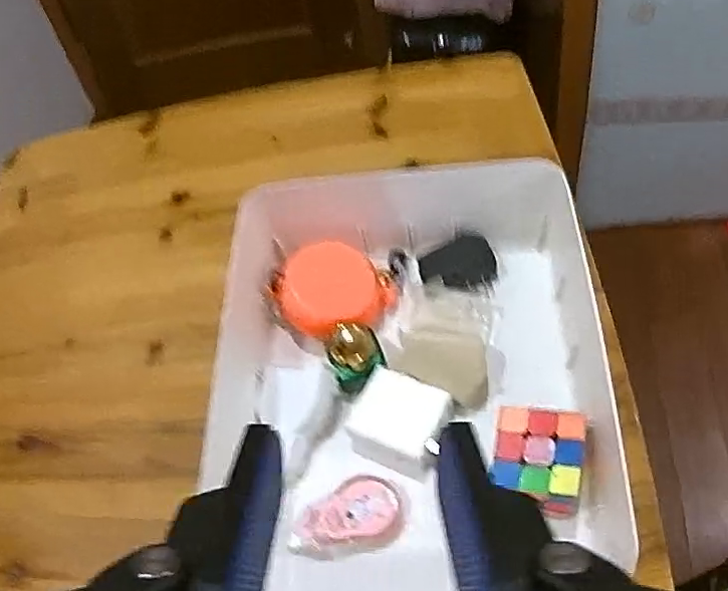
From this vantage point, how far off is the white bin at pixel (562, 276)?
Around 44.9 centimeters.

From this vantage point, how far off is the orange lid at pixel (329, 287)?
Around 45.8 centimeters.

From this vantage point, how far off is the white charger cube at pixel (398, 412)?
Around 40.6 centimeters.

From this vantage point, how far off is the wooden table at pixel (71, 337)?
Around 52.6 centimeters.

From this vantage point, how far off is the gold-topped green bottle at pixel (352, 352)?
Around 42.9 centimeters.

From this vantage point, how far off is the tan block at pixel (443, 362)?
Around 41.7 centimeters.

